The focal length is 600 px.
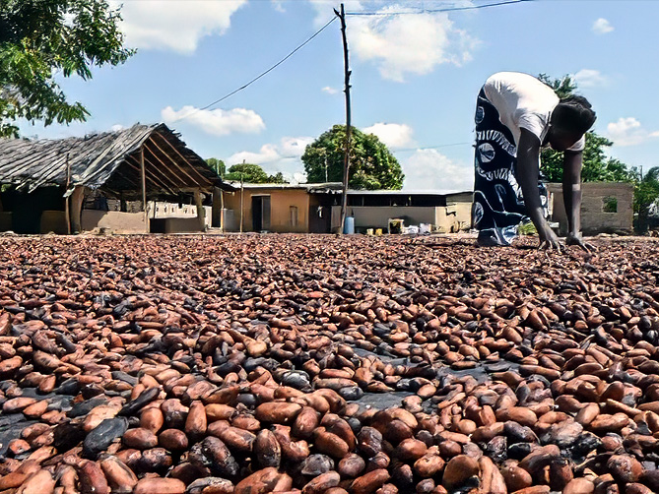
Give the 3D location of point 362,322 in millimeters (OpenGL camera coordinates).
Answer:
(151, -336, -2685)

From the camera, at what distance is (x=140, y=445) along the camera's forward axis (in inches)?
57.2

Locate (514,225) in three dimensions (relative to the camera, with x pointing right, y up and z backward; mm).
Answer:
(1778, 204, -5684)

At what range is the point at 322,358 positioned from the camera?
6.86ft

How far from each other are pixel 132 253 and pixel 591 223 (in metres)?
12.9

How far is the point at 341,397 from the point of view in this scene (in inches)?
69.5

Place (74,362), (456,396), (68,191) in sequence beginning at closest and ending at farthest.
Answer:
(456,396) < (74,362) < (68,191)

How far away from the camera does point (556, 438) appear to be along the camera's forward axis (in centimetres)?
141

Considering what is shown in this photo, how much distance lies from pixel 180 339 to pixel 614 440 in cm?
156

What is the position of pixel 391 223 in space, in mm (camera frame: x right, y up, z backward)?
(2095, 779, -20158)

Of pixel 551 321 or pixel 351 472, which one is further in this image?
pixel 551 321

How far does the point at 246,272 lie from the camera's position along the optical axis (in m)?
3.88

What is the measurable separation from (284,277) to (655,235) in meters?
15.5

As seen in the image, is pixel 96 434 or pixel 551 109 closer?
pixel 96 434

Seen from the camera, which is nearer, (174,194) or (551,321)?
(551,321)

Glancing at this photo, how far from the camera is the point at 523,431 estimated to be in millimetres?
1434

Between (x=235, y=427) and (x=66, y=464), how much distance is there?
1.23 ft

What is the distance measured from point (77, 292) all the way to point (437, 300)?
1.89 meters

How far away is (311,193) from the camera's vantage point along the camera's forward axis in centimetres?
2229

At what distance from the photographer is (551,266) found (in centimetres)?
376

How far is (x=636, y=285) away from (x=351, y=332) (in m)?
1.76

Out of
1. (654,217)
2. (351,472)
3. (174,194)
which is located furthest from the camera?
(654,217)

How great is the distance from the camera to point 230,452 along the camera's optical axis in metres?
1.41
